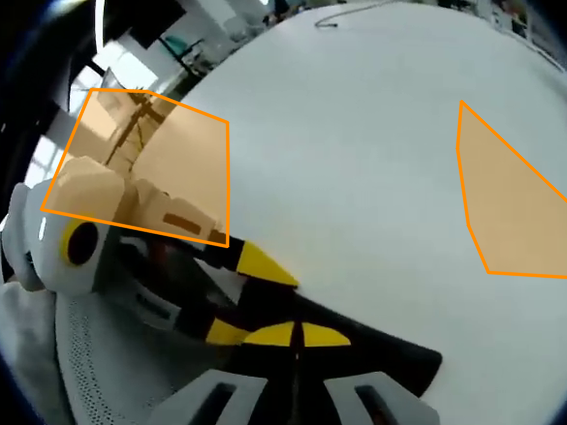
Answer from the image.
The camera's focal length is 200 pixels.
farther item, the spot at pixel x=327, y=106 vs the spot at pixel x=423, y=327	the spot at pixel x=327, y=106
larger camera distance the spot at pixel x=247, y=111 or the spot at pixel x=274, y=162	the spot at pixel x=247, y=111
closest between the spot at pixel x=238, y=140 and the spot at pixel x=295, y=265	the spot at pixel x=295, y=265
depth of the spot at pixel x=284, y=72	0.329 m
